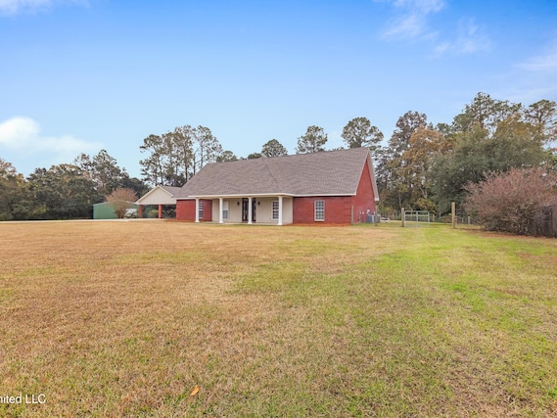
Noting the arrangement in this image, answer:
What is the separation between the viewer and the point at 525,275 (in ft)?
18.5

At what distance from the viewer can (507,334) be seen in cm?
313

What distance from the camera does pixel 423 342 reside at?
2956 millimetres

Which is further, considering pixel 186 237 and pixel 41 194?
pixel 41 194

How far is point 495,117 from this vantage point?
120 feet

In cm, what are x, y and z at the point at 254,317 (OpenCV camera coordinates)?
(-30, 133, 354)

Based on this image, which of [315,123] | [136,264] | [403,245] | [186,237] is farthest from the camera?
[315,123]

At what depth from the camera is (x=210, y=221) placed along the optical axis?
26.5m

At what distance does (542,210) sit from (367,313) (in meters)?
14.6

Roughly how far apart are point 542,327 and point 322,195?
61.4 feet

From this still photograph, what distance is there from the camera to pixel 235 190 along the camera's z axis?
2393 centimetres

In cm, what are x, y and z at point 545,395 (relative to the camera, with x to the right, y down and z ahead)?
(196, 137, 218)

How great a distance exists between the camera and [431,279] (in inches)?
213

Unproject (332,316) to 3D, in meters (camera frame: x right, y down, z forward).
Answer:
(0.66, 1.32, 3.58)

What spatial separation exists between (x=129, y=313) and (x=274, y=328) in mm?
1872

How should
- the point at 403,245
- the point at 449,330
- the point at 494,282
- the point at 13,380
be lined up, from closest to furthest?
the point at 13,380
the point at 449,330
the point at 494,282
the point at 403,245

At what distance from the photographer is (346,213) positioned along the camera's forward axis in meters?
21.4

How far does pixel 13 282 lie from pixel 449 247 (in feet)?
36.3

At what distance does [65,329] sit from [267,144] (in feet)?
174

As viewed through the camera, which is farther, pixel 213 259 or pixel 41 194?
pixel 41 194

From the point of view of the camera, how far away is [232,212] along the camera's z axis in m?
25.6

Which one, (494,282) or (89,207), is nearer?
(494,282)

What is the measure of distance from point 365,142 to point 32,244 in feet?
148
